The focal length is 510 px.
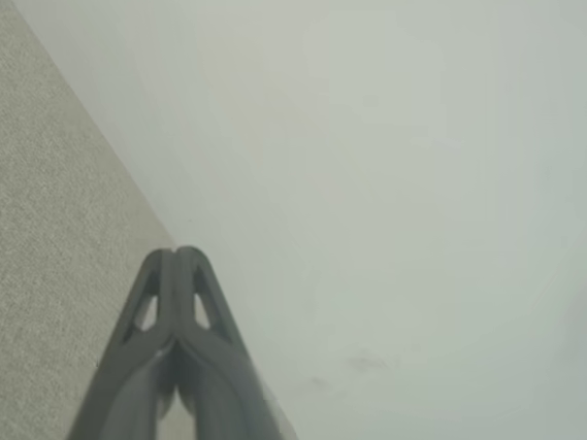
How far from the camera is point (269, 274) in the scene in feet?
2.597

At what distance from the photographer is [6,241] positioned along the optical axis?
228 millimetres

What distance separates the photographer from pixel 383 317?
885 millimetres

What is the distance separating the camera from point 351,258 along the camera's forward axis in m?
0.795

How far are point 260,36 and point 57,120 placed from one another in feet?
1.036

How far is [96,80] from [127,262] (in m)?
0.326

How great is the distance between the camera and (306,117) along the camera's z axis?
64.7 centimetres

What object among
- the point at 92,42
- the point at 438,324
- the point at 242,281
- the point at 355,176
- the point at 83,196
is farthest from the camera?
the point at 438,324

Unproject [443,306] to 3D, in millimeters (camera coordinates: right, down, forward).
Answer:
(241, 141, 889)

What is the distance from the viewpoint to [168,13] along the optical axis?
0.548 metres

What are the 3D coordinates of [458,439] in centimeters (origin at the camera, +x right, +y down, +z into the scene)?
(34.7, 46.8, 115.1)

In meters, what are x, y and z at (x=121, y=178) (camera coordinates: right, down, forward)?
(-0.137, -0.035, 0.391)

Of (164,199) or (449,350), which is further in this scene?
(449,350)

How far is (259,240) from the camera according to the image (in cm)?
74.9

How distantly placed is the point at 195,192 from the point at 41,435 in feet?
1.626

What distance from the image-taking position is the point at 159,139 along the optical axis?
631 millimetres

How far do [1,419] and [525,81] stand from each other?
0.669 metres

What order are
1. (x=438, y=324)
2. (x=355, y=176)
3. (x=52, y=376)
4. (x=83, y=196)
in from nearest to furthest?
1. (x=52, y=376)
2. (x=83, y=196)
3. (x=355, y=176)
4. (x=438, y=324)

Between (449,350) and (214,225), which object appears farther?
(449,350)

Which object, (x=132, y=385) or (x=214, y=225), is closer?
(x=132, y=385)

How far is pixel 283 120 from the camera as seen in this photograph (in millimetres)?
644

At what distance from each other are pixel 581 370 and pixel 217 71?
90.0 centimetres

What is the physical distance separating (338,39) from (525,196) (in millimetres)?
366
